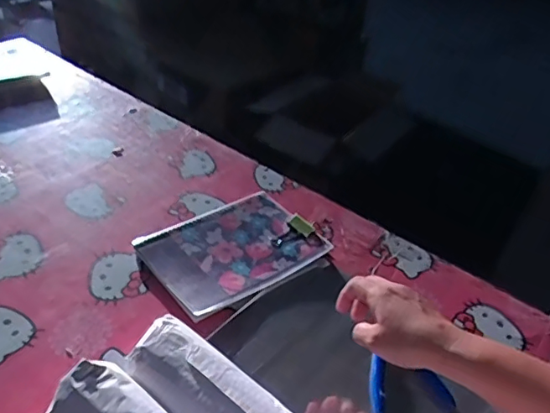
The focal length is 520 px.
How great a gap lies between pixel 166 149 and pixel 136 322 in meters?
0.373

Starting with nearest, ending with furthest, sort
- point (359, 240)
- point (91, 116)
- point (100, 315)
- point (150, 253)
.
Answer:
point (100, 315) < point (150, 253) < point (359, 240) < point (91, 116)

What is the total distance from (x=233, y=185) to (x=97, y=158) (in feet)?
0.757

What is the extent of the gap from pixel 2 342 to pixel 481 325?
1.835 feet

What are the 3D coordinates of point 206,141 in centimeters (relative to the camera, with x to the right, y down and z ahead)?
(-12.1, -11.5, 92.5)

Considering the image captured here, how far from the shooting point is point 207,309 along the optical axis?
611 mm

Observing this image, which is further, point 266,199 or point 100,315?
point 266,199

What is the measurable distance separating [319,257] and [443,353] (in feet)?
0.980

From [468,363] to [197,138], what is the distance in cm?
64.1

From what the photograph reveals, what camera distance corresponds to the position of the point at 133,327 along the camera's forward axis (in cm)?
59.5

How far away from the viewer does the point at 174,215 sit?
75.9cm

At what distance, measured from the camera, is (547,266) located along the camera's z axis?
1482 mm

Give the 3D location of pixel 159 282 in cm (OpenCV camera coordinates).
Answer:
(-14.2, 9.4, 64.6)

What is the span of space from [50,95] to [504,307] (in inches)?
34.25

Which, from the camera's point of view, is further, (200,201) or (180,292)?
(200,201)

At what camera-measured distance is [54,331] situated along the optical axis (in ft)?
1.906

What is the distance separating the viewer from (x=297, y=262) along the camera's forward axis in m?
0.689

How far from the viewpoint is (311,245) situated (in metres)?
0.717

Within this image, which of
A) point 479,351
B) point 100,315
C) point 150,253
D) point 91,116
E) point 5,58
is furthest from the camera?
point 5,58

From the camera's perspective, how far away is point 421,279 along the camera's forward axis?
2.298ft

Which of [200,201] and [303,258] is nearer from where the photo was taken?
[303,258]

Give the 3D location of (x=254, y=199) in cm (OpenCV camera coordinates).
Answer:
(-3.1, -1.1, 79.0)

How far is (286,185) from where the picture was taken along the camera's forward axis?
2.772 ft
